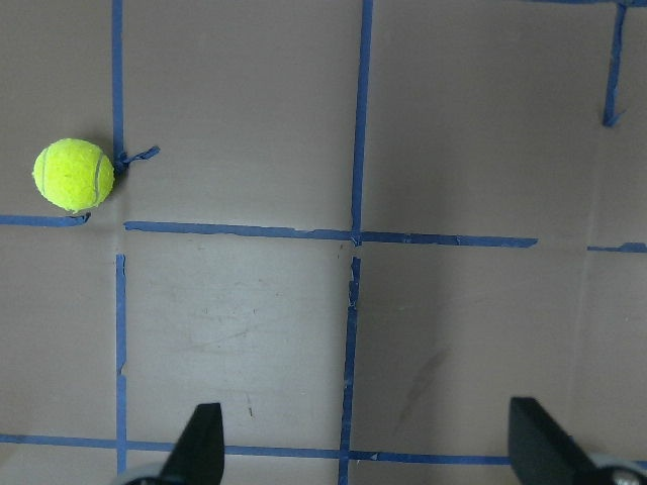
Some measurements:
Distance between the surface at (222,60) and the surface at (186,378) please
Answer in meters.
It's about 0.328 meters.
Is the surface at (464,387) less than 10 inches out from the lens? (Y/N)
N
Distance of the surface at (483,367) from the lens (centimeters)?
About 49.4 centimeters.
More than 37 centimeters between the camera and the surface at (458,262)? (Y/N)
Y
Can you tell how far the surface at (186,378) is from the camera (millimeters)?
It's roughly 495 millimeters from the lens.
